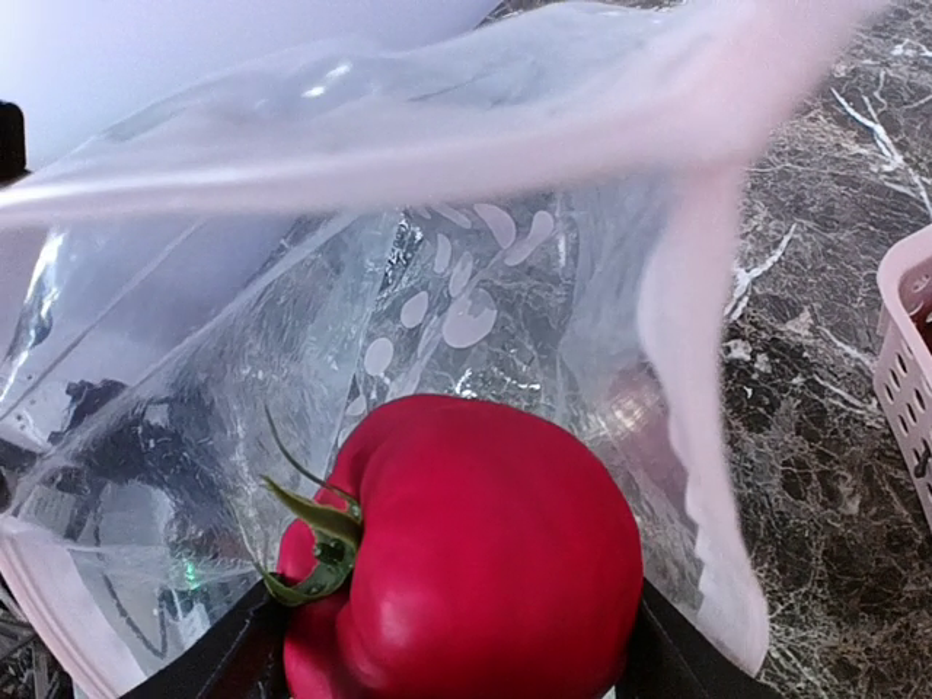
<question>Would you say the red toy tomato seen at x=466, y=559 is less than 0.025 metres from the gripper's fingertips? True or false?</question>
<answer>false</answer>
